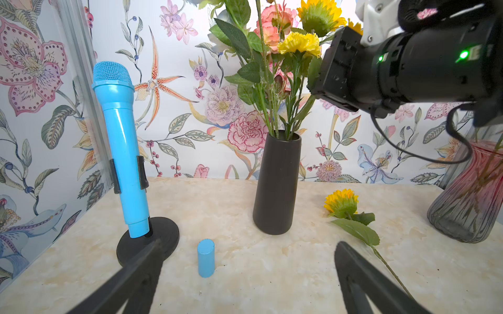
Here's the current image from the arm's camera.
**In a list sorted by increasing x-coordinate, would an object exactly at the image centre come after or before the blue microphone at (x=120, y=140)?**
After.

**If the image is rotated 180 degrees, which side of the small blue cylinder at (x=206, y=257) does the blue microphone at (x=120, y=140) end up on: left or right?**
Right.

**If the items were listed from top to bottom as they appear in the image, would the blue microphone at (x=120, y=140) come after the small blue cylinder at (x=206, y=257)?**
No.

